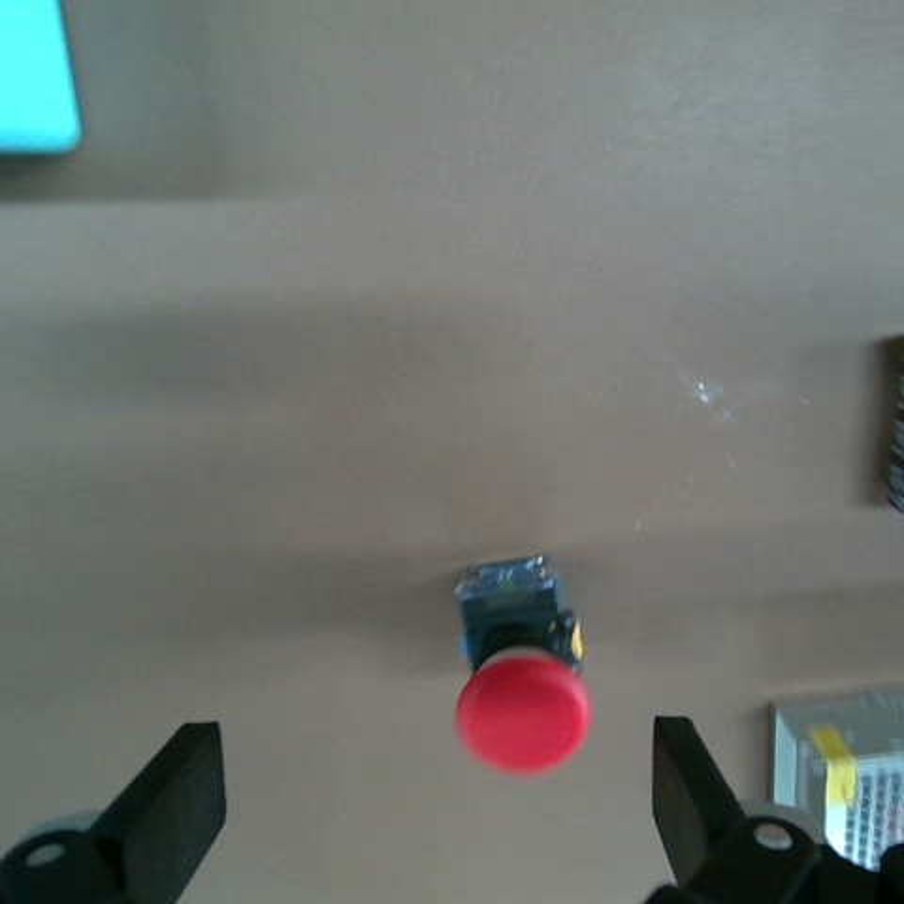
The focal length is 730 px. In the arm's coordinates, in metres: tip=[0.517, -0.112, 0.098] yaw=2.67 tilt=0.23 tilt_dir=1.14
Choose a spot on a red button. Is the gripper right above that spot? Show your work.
Red button: pixel (520, 673)
Where the gripper would land: (456, 534)
Gap right in the picture ≈ 0.020 m
Gap up in the picture ≈ -0.012 m
Picture right, in the arm's axes = (cos(yaw), sin(yaw)) = (cos(2.67), sin(2.67)) = (-0.891, 0.454)
Picture up, in the arm's axes = (-sin(yaw), cos(yaw)) = (-0.454, -0.891)
Move = gap right × picture right + gap up × picture up = 0.020 × (-0.891, 0.454) + (-0.012) × (-0.454, -0.891) = (-0.012, 0.020) m
New position = tip + move = (0.517, -0.112) + (-0.012, 0.020) = (0.505, -0.092) m
Distance to move = √((-0.012)² + 0.020²) = 0.023 m
Lined up (within 0.02 m)? 0.023 ≥ 0.02, so no
